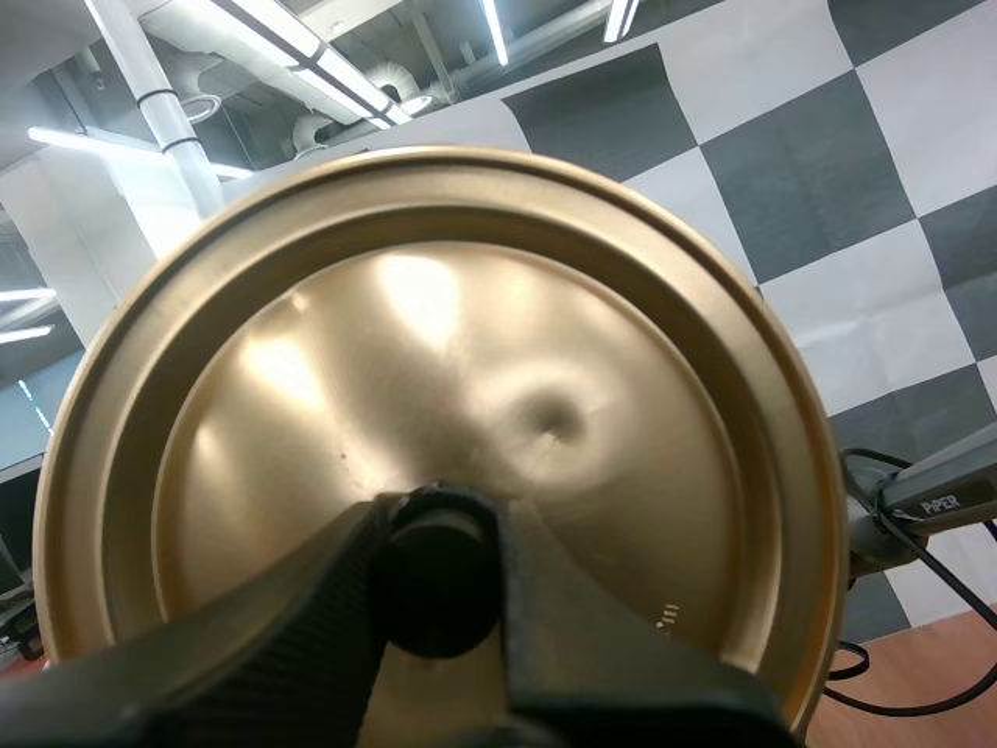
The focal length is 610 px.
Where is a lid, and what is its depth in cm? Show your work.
Location: (489, 320)
Endpoints: (73, 386), (834, 455)
Size in pixels = sqrt((834 - 73)^2 + (455 - 386)^2) = 764 px
Actual size: about 17.7 cm
Distance from the camera = focal length * actual size / size in pixels = 610 * 17.7 / 764 = 14.1 cm
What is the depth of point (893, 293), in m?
0.603
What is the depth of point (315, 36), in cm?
302.2
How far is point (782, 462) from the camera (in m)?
0.141
